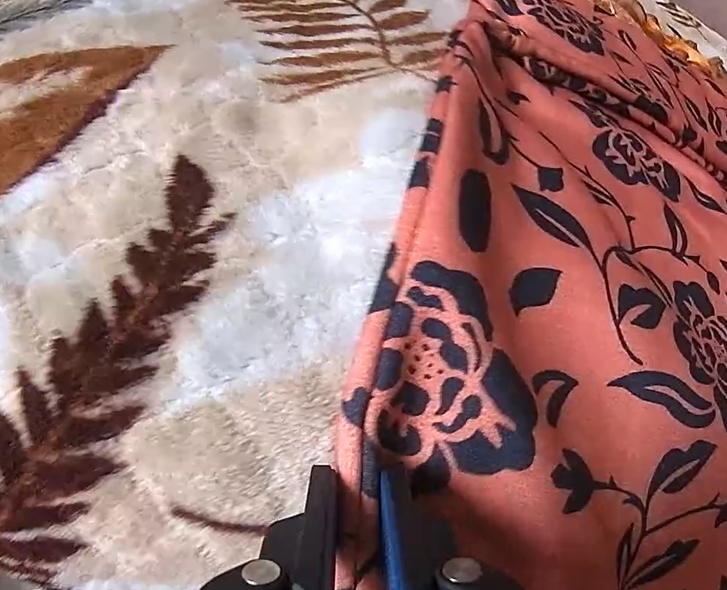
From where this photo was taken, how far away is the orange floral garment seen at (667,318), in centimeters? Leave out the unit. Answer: 15.5
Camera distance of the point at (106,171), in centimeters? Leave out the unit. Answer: 15.7
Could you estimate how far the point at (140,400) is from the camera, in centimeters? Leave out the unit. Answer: 12.8
